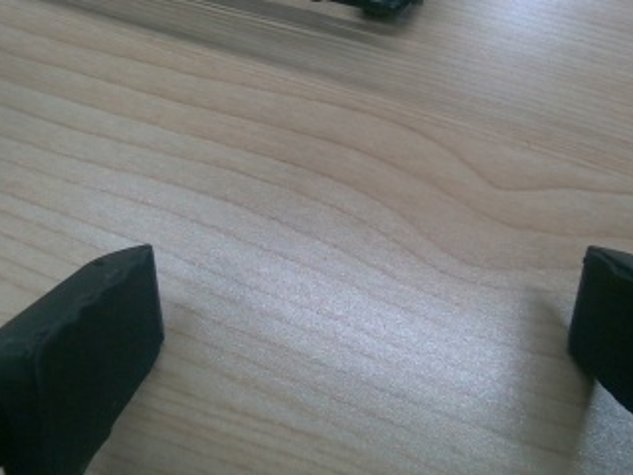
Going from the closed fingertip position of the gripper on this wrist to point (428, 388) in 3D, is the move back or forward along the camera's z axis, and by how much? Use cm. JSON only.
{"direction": "back", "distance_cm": 2.1}

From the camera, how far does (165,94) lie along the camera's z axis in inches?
5.18

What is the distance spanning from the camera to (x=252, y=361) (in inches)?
3.74

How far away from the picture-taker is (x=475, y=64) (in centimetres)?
13.4

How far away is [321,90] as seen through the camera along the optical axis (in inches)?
5.14

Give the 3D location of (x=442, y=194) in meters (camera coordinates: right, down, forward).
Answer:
(0.033, -0.011, 0.113)

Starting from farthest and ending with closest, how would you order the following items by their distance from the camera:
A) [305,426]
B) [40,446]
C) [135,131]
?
[135,131]
[305,426]
[40,446]

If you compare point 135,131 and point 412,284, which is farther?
point 135,131

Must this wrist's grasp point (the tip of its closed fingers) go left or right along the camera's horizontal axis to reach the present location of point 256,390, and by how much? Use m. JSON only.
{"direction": "left", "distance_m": 0.025}

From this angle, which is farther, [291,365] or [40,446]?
[291,365]

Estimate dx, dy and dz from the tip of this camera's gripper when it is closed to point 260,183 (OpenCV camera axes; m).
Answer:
(-0.027, -0.021, 0.004)

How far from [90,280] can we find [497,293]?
85 mm

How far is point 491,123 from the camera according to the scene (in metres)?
0.12

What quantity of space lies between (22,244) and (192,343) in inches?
2.08

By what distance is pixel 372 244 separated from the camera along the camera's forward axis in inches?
4.21

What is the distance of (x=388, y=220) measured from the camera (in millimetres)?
110

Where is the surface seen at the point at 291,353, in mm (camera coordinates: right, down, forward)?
(-5, 26, 96)

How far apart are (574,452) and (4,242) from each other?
0.14 metres

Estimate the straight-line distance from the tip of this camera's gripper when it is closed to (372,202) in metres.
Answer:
0.02

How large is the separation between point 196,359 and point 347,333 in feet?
0.11

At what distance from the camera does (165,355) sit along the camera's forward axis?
9.7 cm

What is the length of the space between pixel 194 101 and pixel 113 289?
7.8cm

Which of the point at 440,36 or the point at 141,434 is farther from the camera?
the point at 440,36

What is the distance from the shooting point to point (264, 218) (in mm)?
111

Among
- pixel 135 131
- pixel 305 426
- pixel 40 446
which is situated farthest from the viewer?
pixel 135 131

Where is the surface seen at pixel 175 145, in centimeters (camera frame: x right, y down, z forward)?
(-4.0, -2.6, 12.2)

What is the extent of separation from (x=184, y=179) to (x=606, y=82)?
129 millimetres
